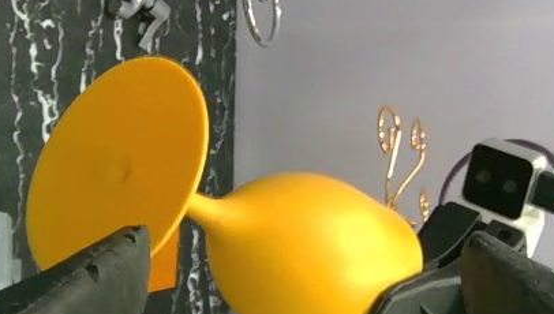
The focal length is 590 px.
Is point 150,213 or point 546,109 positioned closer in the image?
point 150,213

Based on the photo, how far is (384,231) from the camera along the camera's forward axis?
26.3 cm

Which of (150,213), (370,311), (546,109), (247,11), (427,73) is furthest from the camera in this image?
(247,11)

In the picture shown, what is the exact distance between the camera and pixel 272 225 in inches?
9.01

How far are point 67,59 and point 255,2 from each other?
0.43 meters

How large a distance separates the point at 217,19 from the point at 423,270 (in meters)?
0.69

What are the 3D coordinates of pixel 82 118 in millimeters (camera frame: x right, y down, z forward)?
(-64, -13, 198)

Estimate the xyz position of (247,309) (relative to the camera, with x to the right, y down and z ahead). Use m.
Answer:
(-0.012, 0.064, 0.247)

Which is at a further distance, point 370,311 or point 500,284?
point 370,311

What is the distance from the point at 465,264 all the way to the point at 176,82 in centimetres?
9.8

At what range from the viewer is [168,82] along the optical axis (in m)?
0.18

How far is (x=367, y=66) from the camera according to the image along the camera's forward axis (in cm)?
91.7

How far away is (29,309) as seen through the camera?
0.09 meters

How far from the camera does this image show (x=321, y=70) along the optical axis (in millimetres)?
947

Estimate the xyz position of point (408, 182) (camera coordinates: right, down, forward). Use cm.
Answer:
(20.0, 3.8, 88.5)

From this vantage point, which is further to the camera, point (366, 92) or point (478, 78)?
point (366, 92)

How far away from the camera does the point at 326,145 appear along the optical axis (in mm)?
946

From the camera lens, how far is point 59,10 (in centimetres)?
62.2

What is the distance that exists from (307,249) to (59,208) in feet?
0.31

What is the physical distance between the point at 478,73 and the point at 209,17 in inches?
16.00

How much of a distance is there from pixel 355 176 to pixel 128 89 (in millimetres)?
762

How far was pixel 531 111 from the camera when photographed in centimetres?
82.3

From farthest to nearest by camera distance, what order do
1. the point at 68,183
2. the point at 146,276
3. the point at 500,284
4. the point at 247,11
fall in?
the point at 247,11 → the point at 68,183 → the point at 146,276 → the point at 500,284
